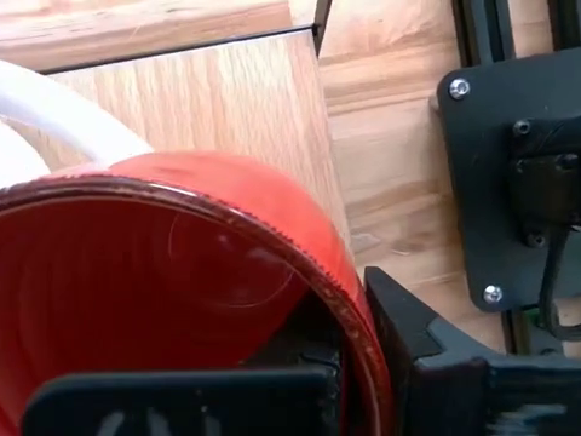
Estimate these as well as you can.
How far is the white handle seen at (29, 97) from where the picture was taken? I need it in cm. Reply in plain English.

Looking through the camera, the white handle seen at (29, 97) is about 13.7 cm away.

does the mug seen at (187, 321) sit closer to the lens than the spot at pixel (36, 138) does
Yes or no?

Yes.

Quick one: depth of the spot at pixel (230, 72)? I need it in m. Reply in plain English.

Measured from the camera, the spot at pixel (230, 72) is 0.167 m away.

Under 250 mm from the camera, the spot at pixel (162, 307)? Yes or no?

Yes.

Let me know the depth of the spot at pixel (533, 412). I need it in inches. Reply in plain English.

The estimated depth of the spot at pixel (533, 412) from the camera is 1.4 in.

